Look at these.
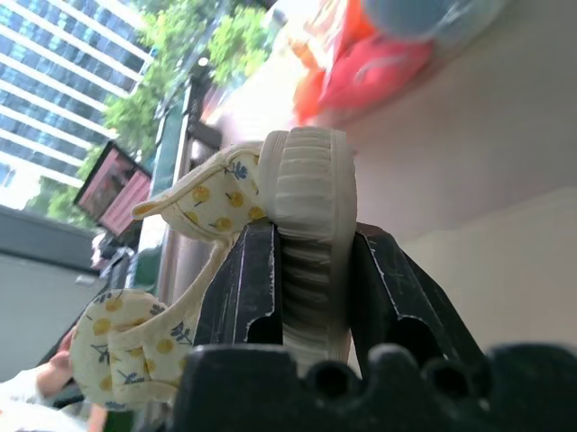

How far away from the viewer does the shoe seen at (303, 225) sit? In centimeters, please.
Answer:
8.1 cm
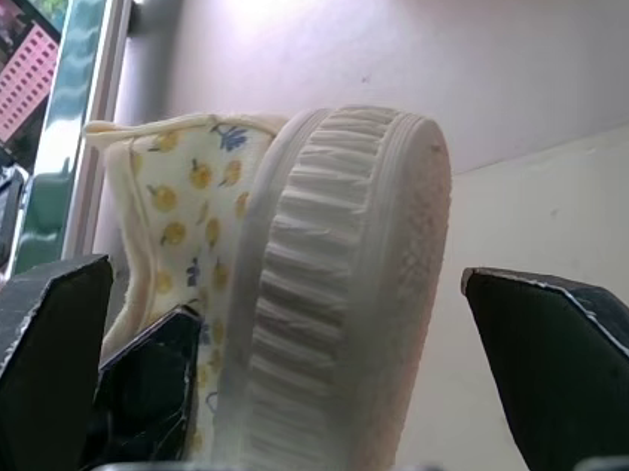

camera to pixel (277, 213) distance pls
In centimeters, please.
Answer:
9.9 cm
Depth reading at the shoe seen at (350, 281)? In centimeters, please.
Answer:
9.4 cm
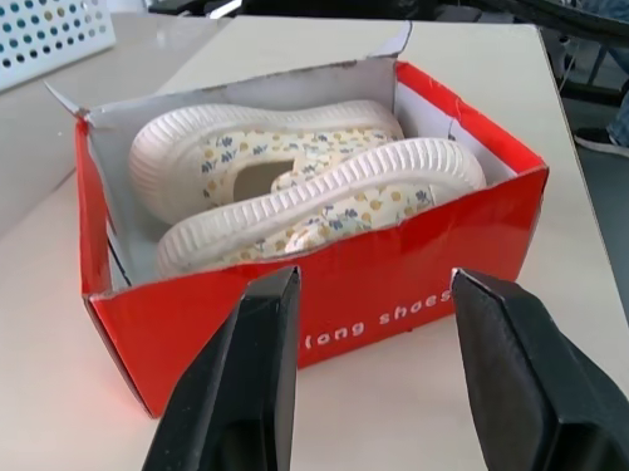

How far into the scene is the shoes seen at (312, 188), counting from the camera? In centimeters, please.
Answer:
21.0 cm
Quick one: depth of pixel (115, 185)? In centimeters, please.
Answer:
27.8 cm
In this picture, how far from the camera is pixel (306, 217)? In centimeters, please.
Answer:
20.8 cm
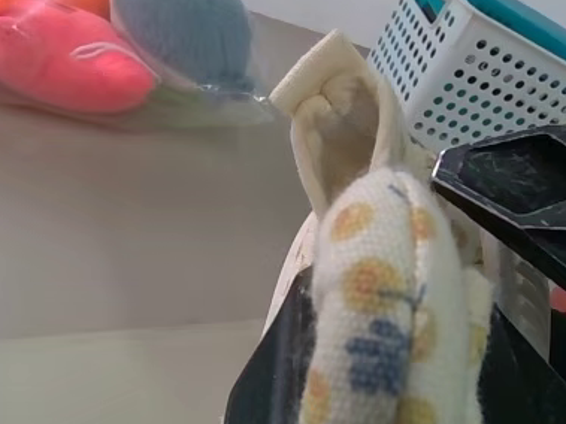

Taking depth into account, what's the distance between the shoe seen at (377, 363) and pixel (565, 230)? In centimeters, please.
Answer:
3.4 cm
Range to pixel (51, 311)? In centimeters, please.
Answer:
22.2 cm
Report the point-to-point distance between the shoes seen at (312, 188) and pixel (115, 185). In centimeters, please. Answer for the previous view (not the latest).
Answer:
12.8 cm
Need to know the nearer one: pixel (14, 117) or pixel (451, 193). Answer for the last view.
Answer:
Pixel (451, 193)
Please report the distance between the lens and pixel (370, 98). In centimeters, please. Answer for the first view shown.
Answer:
29.2 cm
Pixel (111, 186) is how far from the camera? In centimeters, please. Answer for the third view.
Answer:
27.7 cm
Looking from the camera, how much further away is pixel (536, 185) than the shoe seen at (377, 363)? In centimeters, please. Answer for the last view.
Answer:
2.7 cm
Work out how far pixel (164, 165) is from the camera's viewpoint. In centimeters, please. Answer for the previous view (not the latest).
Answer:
25.3 cm
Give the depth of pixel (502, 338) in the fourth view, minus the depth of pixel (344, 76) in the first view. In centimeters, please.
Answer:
-21.1 cm
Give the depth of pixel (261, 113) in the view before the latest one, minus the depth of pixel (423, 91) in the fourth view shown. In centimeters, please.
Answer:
-19.5 cm
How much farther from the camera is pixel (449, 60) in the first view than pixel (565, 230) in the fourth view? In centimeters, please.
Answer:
18.9 cm
